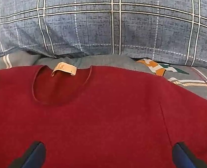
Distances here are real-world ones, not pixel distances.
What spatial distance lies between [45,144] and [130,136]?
0.090 meters

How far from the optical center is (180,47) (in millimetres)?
271

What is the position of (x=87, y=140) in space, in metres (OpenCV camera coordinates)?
(-0.017, 0.057, 0.144)

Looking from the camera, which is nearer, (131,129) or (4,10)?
(131,129)

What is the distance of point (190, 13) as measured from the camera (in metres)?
0.235

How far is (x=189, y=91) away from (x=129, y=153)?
127mm

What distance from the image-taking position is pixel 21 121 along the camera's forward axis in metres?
0.170

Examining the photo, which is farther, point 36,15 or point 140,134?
point 36,15

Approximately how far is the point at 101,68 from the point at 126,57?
0.079 meters

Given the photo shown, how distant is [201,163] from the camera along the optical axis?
6.9 cm

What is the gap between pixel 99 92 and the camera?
0.201 m

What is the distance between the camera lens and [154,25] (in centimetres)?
26.2

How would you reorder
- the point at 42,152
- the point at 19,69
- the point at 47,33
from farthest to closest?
the point at 47,33, the point at 19,69, the point at 42,152

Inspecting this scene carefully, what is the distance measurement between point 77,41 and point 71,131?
0.207 m

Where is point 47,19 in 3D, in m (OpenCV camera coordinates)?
(-0.116, -0.136, 0.280)

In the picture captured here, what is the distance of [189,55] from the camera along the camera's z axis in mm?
269

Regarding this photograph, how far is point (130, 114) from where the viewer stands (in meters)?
0.166
